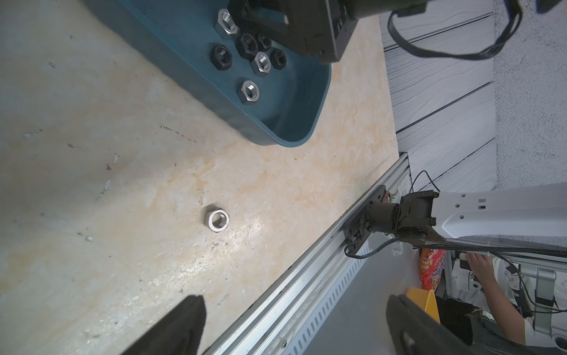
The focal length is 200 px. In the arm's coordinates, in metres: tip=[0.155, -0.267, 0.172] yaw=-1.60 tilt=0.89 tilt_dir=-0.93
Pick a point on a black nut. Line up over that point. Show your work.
Black nut: pixel (221, 57)
Going straight down, the gripper lands at: (186, 243)
Offset right in the image ≈ 0.031 m
Offset up in the image ≈ 0.196 m
Image right, in the arm's axes = (cos(yaw), sin(yaw)) = (cos(-1.60), sin(-1.60)) = (-0.029, -1.000)
Image up, in the arm's axes = (-sin(yaw), cos(yaw)) = (1.000, -0.029)
Move = offset right × image right + offset up × image up = 0.031 × (-0.029, -1.000) + 0.196 × (1.000, -0.029) = (0.195, -0.037) m
Target = tip + move = (0.155, -0.267) + (0.195, -0.037) = (0.350, -0.304) m
Length of the move = √(0.195² + (-0.037)²) = 0.198 m
Lined up before moving (within 0.02 m)? 0.198 ≥ 0.02, so no
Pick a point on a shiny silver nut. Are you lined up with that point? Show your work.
Shiny silver nut: pixel (260, 64)
Going straight down, the gripper lands at: (186, 243)
Offset right in the image ≈ 0.085 m
Offset up in the image ≈ 0.211 m
Image right, in the arm's axes = (cos(yaw), sin(yaw)) = (cos(-1.60), sin(-1.60)) = (-0.029, -1.000)
Image up, in the arm's axes = (-sin(yaw), cos(yaw)) = (1.000, -0.029)
Move = offset right × image right + offset up × image up = 0.085 × (-0.029, -1.000) + 0.211 × (1.000, -0.029) = (0.209, -0.091) m
Target = tip + move = (0.155, -0.267) + (0.209, -0.091) = (0.364, -0.358) m
Length of the move = √(0.209² + (-0.091)²) = 0.228 m
Lined up (within 0.02 m)? 0.228 ≥ 0.02, so no
